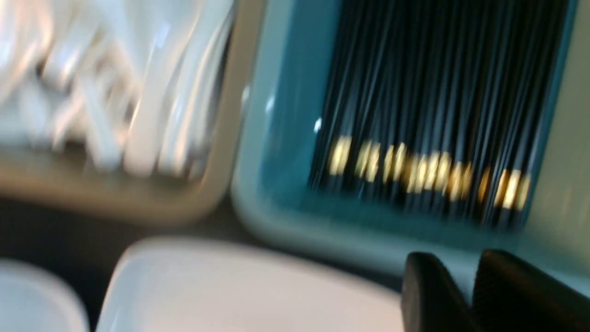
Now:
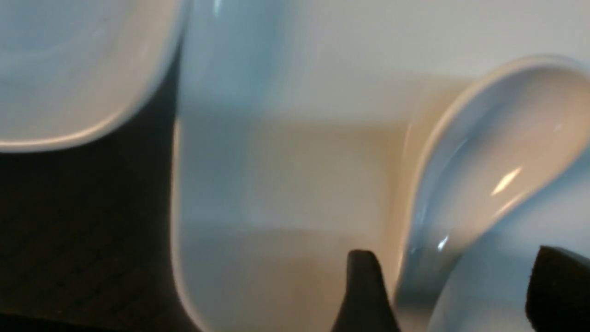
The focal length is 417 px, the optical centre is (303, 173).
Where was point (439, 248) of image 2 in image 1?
out of view
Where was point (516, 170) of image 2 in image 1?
out of view
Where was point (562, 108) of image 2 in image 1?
out of view
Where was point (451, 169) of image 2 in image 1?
out of view
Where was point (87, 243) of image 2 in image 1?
out of view
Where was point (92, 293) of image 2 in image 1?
out of view
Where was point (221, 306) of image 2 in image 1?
out of view
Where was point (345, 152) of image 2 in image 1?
out of view
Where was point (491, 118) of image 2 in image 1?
out of view
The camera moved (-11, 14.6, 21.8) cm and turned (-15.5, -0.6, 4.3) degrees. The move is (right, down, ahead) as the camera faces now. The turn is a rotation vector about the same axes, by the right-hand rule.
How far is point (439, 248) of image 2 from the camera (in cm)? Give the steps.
Same point in image 1: out of view, so can't triangulate
Depth ≈ 14.1 cm
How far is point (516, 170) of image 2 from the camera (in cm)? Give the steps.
Same point in image 1: out of view, so can't triangulate
Depth ≈ 13.3 cm
